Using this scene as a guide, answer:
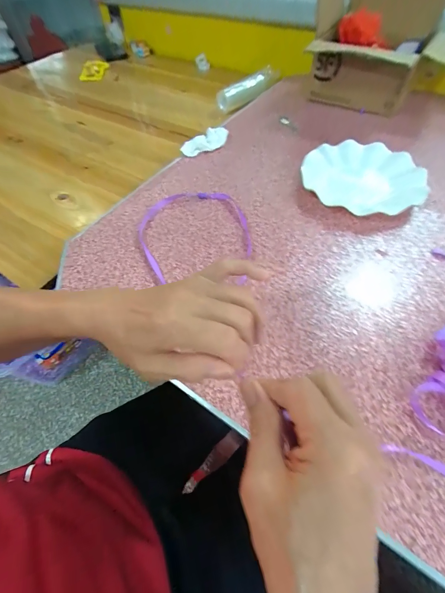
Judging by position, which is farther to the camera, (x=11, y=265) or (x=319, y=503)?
(x=11, y=265)

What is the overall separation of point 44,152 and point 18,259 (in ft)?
1.078

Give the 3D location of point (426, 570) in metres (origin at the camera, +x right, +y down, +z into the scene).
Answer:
(0.151, 0.202, 0.201)

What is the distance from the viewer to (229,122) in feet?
1.865

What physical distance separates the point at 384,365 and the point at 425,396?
0.043m

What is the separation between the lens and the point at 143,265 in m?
0.386

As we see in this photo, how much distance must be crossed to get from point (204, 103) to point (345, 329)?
2.115 feet

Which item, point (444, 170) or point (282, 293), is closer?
point (282, 293)

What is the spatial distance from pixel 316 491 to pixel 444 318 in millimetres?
293

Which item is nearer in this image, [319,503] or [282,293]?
[319,503]

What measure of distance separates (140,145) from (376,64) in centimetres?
47.8

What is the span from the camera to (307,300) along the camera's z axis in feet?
1.109

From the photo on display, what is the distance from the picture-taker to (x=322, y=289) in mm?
345

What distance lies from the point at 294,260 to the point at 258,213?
0.107m

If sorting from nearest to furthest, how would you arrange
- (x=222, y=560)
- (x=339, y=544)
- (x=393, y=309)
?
(x=339, y=544)
(x=393, y=309)
(x=222, y=560)

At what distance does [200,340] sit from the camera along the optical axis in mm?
184

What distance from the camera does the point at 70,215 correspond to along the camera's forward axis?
490mm

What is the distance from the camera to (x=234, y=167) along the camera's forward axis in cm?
48.8

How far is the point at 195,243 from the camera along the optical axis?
0.402 m

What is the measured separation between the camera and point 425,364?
0.287 metres

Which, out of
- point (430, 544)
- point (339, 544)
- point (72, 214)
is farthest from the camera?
point (72, 214)

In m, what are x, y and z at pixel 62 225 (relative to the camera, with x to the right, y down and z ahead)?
(-0.280, -0.125, 0.478)

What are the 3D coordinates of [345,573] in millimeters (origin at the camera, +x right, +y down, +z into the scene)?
(54, 122, 120)
